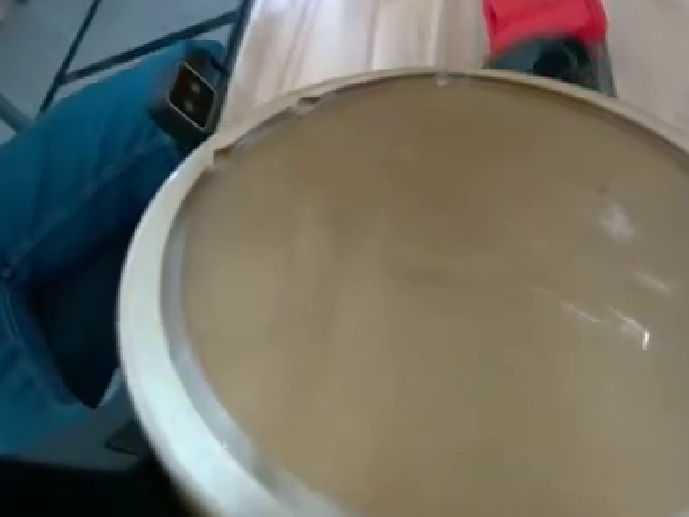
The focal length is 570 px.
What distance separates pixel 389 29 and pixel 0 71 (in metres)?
3.213

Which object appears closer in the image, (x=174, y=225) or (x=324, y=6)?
(x=174, y=225)

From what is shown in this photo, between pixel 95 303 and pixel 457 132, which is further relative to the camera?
pixel 95 303

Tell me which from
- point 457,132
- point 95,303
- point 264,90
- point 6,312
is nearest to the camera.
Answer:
point 457,132

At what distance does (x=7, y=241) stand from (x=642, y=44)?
80.0 centimetres

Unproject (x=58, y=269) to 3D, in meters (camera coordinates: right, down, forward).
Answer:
(-0.411, 0.016, 0.834)

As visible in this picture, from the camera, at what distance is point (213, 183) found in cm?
6.3

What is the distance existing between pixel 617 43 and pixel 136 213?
656 millimetres

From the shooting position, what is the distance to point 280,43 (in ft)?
1.575

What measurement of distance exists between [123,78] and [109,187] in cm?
14.2

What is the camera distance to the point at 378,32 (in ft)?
1.386

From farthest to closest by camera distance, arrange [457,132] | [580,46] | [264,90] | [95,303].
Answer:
1. [95,303]
2. [264,90]
3. [580,46]
4. [457,132]

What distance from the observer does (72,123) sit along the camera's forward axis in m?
0.759

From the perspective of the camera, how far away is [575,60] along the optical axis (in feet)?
0.695

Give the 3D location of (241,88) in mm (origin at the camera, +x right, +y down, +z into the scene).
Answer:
(-85, -142, 476)

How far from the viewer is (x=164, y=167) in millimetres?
742

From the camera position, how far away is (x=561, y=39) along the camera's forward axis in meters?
0.202

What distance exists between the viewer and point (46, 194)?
0.779 meters

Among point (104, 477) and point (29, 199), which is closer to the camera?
point (104, 477)

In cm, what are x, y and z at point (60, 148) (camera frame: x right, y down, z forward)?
(-37.5, -14.6, 76.3)

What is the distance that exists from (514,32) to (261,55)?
29.4 cm

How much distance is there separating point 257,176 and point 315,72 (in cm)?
39.6

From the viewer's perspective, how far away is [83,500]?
4.7cm
